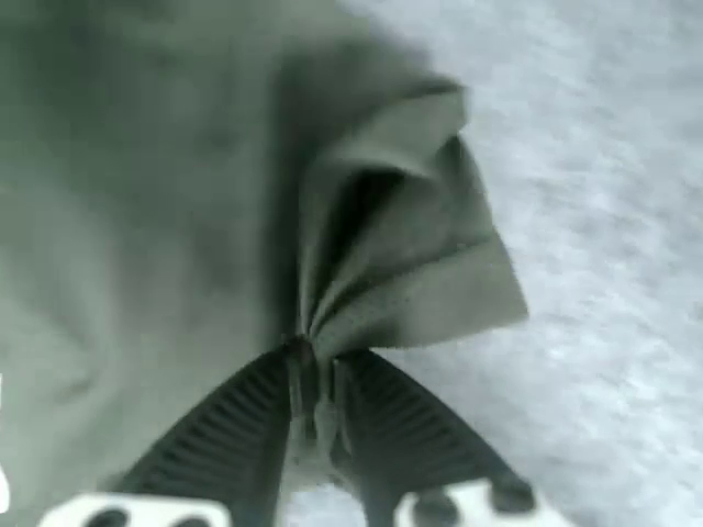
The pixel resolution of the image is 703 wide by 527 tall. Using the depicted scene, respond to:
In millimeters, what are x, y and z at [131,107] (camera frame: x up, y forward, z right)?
(41, 129, -57)

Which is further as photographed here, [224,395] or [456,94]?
[456,94]

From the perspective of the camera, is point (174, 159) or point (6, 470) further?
point (6, 470)

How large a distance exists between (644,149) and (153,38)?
0.132 meters

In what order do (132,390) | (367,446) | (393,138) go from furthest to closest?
(132,390)
(393,138)
(367,446)

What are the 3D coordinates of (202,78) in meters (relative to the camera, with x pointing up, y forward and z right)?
(0.047, 0.126, -0.037)

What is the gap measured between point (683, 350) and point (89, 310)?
0.603 feet

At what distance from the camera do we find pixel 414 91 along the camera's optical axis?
12.6cm

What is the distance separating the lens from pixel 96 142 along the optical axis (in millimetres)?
132

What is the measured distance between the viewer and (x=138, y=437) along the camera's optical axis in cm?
16.5

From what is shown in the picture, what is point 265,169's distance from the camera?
0.133 meters

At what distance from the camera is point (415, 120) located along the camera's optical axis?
12.5cm

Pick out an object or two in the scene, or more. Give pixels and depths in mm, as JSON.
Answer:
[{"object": "olive shirt", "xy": [132, 166], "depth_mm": 134}]

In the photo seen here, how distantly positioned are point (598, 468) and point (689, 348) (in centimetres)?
5.2

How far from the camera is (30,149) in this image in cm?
13.3

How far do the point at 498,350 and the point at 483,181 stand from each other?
2.22 inches

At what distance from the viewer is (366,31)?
12.7cm

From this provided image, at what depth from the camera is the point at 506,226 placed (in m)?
0.143
